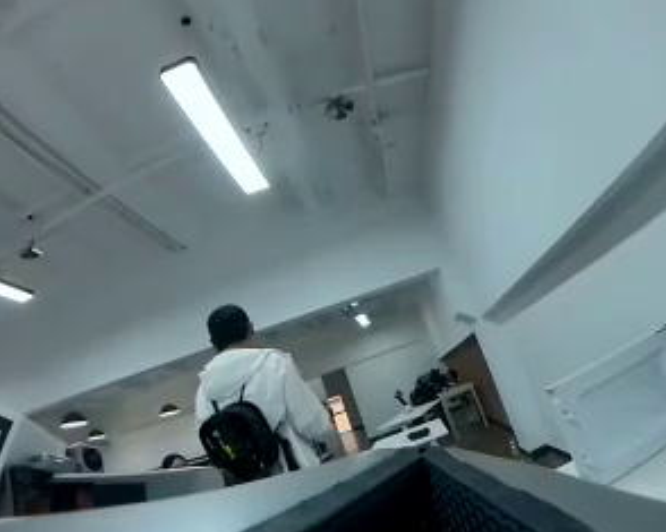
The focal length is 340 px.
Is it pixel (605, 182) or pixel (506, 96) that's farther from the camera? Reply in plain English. Of pixel (605, 182) and pixel (506, 96), the more remote from the camera is pixel (506, 96).
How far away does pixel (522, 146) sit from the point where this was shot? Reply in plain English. In camera coordinates, pixel (522, 146) has a depth of 140 centimeters.
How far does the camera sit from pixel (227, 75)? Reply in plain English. Pixel (227, 75) lies at roughly 226 centimeters from the camera.
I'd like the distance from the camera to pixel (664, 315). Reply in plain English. In camera coordinates, pixel (664, 315) has a depth of 90 centimeters.
